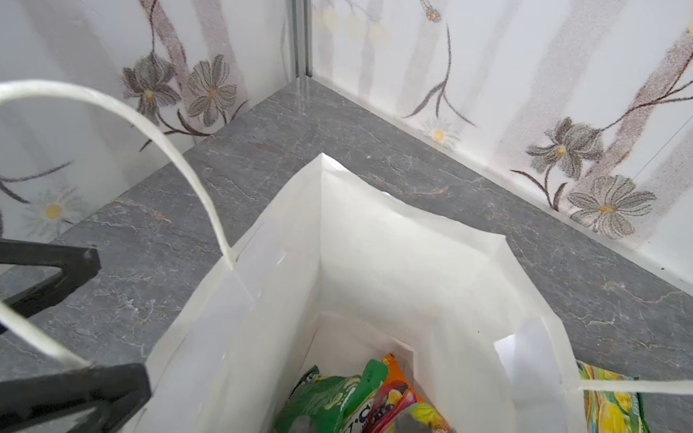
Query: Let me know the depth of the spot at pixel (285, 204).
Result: 206 millimetres, roughly.
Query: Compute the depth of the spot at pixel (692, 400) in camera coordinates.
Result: Estimated at 401 millimetres.
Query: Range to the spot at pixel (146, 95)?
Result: That's 530 millimetres.
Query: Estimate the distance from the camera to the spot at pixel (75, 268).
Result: Its depth is about 186 millimetres.
